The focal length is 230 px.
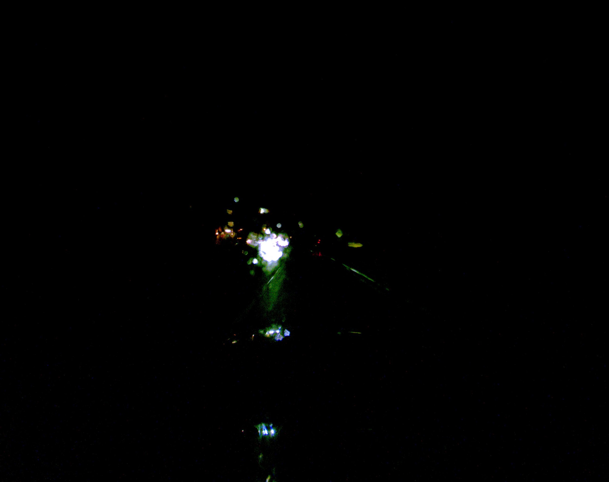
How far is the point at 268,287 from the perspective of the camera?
305 inches

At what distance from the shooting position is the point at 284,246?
253 ft

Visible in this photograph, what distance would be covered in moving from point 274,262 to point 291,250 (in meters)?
60.1

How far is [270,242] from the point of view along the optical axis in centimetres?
6046

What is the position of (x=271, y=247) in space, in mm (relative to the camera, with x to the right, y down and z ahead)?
(-9759, 2178, 60274)

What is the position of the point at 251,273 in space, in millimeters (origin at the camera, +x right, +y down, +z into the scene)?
(-2776, 1621, 11151)

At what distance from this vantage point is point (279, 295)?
6958 mm

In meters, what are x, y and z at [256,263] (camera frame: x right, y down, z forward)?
(-3.84, 1.70, 16.77)

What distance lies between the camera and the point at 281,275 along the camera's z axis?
34.7 ft

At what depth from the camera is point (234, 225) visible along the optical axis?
227ft

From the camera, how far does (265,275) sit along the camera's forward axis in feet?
33.6

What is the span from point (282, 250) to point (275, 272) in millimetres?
66080

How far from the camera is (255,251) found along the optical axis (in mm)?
32616

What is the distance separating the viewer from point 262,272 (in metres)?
11.4
